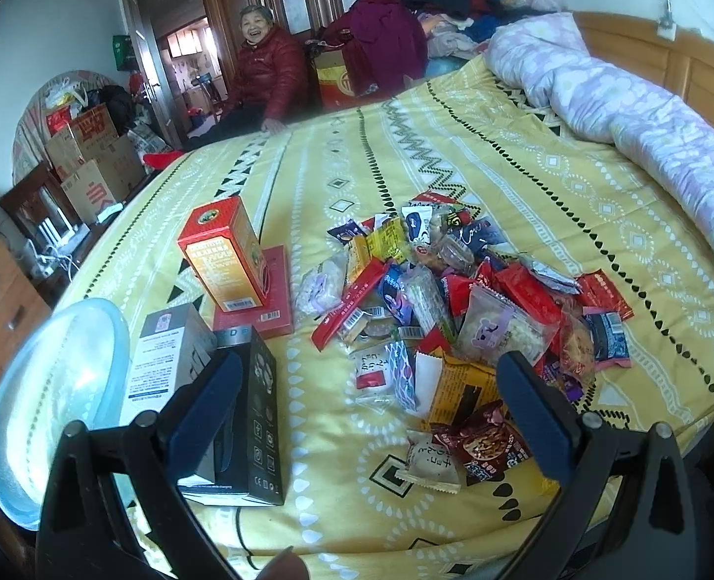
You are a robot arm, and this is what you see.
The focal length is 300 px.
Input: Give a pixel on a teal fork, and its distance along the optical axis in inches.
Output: not in view
